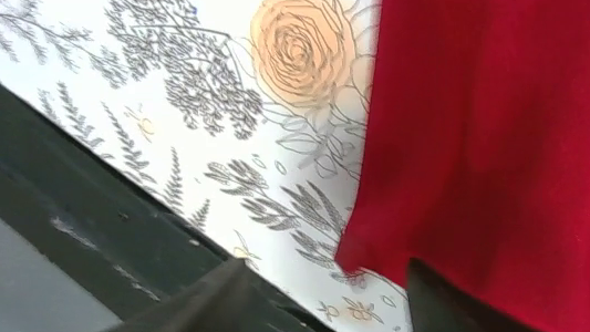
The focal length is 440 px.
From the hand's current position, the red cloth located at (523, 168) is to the right.
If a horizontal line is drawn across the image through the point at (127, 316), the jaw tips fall above it.
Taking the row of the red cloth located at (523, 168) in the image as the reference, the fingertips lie below it.
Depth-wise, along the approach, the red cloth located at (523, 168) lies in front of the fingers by 11 mm.
